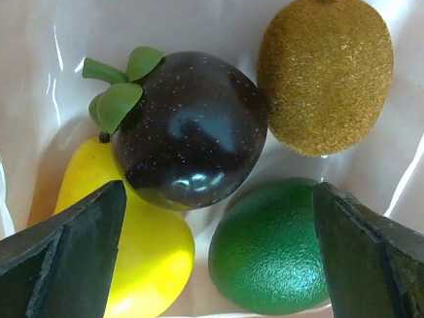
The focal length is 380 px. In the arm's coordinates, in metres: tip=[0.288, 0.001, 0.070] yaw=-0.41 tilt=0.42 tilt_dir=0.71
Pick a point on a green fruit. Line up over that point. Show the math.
Green fruit: at (275, 245)
Going straight down, the gripper lands at: (219, 192)
Error right in the image ~ 0.028 m
Error up in the image ~ -0.041 m
Image right, in the arm's axes = (cos(yaw), sin(yaw)) = (cos(-0.41), sin(-0.41)) = (0.917, -0.399)
Image up, in the arm's axes = (-sin(yaw), cos(yaw)) = (0.399, 0.917)
Move = error right * image right + error up * image up = 0.028 * (0.917, -0.399) + (-0.041) * (0.399, 0.917) = (0.009, -0.049) m
Goal = tip + move = (0.288, 0.001) + (0.009, -0.049) = (0.297, -0.048) m
Length of the move = sqrt(0.009**2 + (-0.049)**2) = 0.050 m
Lined up before the move (within 0.02 m)? 0.050 >= 0.02, so no
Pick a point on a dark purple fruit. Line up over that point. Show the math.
Dark purple fruit: at (190, 131)
Going straight down, the gripper lands at: (219, 192)
Error right in the image ~ -0.011 m
Error up in the image ~ 0.027 m
Image right, in the arm's axes = (cos(yaw), sin(yaw)) = (cos(-0.41), sin(-0.41)) = (0.917, -0.399)
Image up, in the arm's axes = (-sin(yaw), cos(yaw)) = (0.399, 0.917)
Move = error right * image right + error up * image up = -0.011 * (0.917, -0.399) + 0.027 * (0.399, 0.917) = (0.001, 0.029) m
Goal = tip + move = (0.288, 0.001) + (0.001, 0.029) = (0.289, 0.030) m
Length of the move = sqrt(0.001**2 + 0.029**2) = 0.029 m
Lined up before the move (within 0.02 m)? 0.029 >= 0.02, so no
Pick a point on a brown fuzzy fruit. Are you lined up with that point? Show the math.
Brown fuzzy fruit: at (326, 72)
Going straight down, the gripper lands at: (219, 192)
Error right in the image ~ 0.045 m
Error up in the image ~ 0.041 m
Image right, in the arm's axes = (cos(yaw), sin(yaw)) = (cos(-0.41), sin(-0.41)) = (0.917, -0.399)
Image up, in the arm's axes = (-sin(yaw), cos(yaw)) = (0.399, 0.917)
Move = error right * image right + error up * image up = 0.045 * (0.917, -0.399) + 0.041 * (0.399, 0.917) = (0.058, 0.020) m
Goal = tip + move = (0.288, 0.001) + (0.058, 0.020) = (0.346, 0.021) m
Length of the move = sqrt(0.058**2 + 0.020**2) = 0.061 m
Lined up (within 0.02 m)? 0.061 >= 0.02, so no
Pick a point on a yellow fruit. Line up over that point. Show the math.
Yellow fruit: at (144, 260)
Going straight down, the gripper lands at: (219, 192)
Error right in the image ~ -0.033 m
Error up in the image ~ -0.036 m
Image right, in the arm's axes = (cos(yaw), sin(yaw)) = (cos(-0.41), sin(-0.41)) = (0.917, -0.399)
Image up, in the arm's axes = (-sin(yaw), cos(yaw)) = (0.399, 0.917)
Move = error right * image right + error up * image up = -0.033 * (0.917, -0.399) + (-0.036) * (0.399, 0.917) = (-0.045, -0.020) m
Goal = tip + move = (0.288, 0.001) + (-0.045, -0.020) = (0.243, -0.019) m
Length of the move = sqrt((-0.045)**2 + (-0.020)**2) = 0.049 m
Lined up before the move (within 0.02 m)? 0.049 >= 0.02, so no
